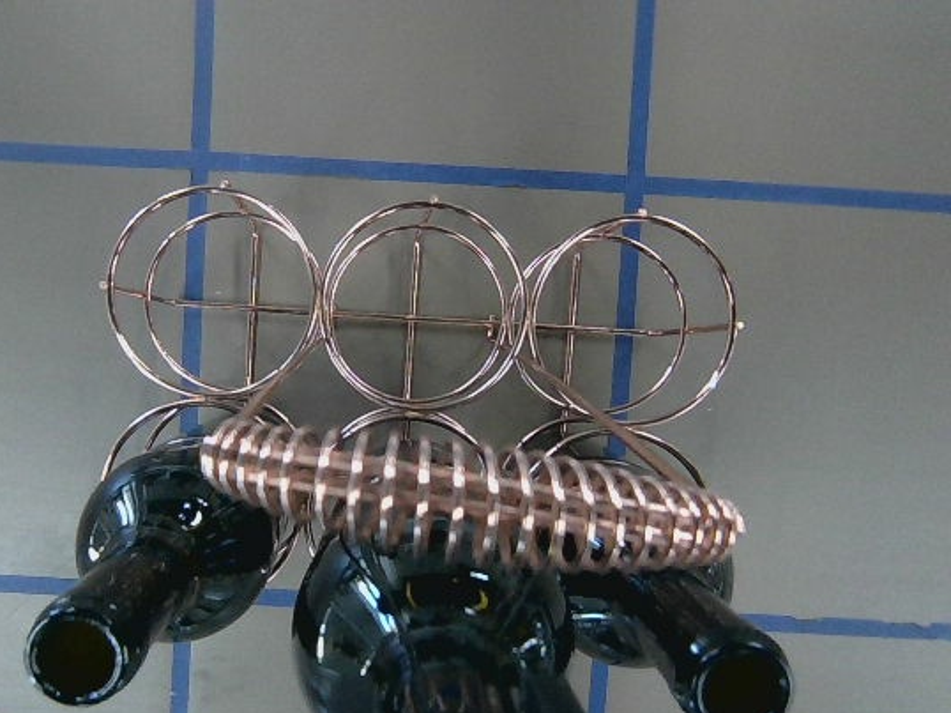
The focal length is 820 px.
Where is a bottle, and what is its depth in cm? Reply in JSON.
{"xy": [170, 552], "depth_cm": 25.0}
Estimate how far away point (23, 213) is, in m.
0.444
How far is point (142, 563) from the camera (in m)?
0.235
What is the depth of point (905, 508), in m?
0.458
